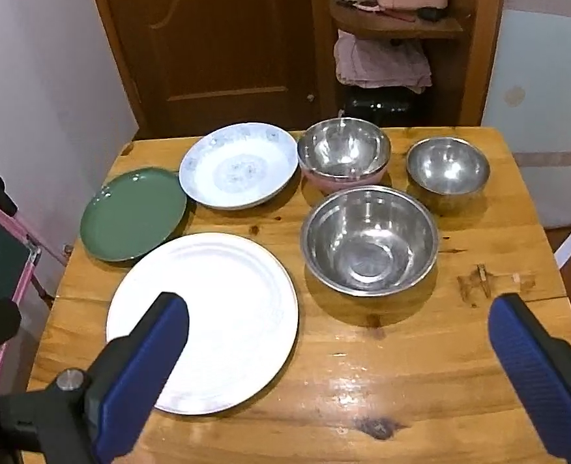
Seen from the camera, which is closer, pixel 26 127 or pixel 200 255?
pixel 200 255

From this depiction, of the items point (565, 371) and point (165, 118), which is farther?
point (165, 118)

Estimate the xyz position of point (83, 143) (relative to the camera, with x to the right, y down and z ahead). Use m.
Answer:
(-0.745, -0.296, 1.291)

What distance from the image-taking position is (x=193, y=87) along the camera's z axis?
5.061 feet

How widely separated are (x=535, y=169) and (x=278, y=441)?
999 millimetres

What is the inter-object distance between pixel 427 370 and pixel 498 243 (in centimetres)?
18.6

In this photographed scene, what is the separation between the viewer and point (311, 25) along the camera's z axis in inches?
50.92

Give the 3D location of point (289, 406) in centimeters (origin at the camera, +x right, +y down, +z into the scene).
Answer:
(0.0, 16.9, 36.0)

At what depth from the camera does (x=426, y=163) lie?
1.571ft

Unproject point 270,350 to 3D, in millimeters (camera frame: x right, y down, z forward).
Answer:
(-17, 119, 388)

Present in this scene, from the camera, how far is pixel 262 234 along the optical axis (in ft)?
1.630

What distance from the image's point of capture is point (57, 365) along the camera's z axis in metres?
0.413

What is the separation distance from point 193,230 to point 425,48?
91.9 cm

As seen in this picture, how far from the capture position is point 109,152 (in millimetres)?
1481

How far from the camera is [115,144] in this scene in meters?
1.512

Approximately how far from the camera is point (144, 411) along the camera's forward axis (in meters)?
0.090

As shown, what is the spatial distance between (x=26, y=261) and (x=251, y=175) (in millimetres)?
507

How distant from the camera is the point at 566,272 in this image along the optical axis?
1043mm

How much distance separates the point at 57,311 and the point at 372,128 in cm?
48.8

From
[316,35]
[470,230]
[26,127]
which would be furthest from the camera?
[316,35]

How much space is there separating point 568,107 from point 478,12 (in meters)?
0.389

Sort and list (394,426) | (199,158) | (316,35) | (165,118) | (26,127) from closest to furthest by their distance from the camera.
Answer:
1. (394,426)
2. (199,158)
3. (26,127)
4. (316,35)
5. (165,118)

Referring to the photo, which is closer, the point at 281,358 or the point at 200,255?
the point at 281,358
